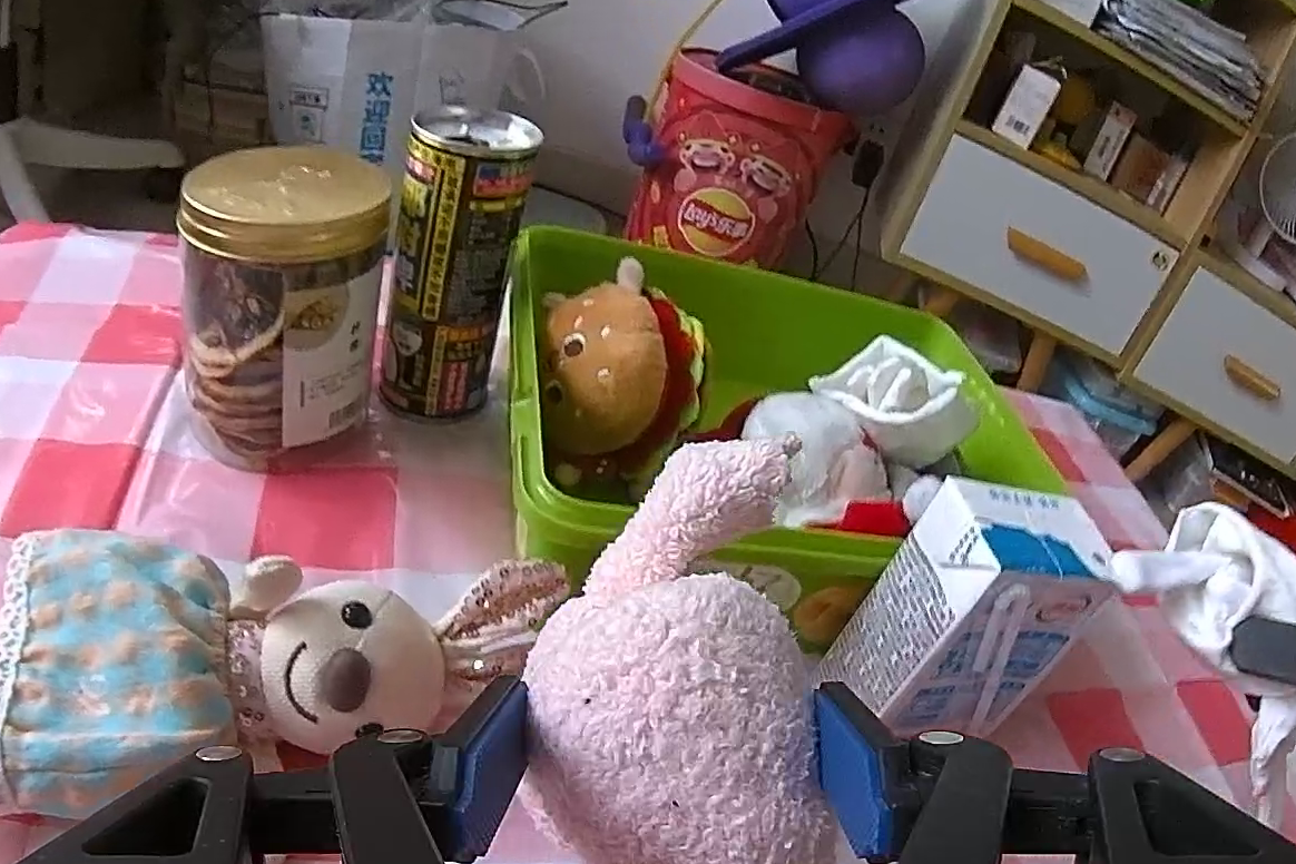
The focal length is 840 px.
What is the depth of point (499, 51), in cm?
96.4
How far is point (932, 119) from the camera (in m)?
0.96
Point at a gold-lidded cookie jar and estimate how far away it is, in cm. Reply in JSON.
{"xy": [284, 303], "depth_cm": 25.7}
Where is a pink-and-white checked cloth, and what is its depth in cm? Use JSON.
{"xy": [67, 425], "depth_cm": 27.8}
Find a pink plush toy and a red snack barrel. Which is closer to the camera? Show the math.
Pink plush toy: at (679, 715), depth ≈ 12.3 cm
Red snack barrel: at (735, 169), depth ≈ 101.8 cm
Compare the depths: 12.3 < 101.8
Answer: pink plush toy
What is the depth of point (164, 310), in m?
0.35
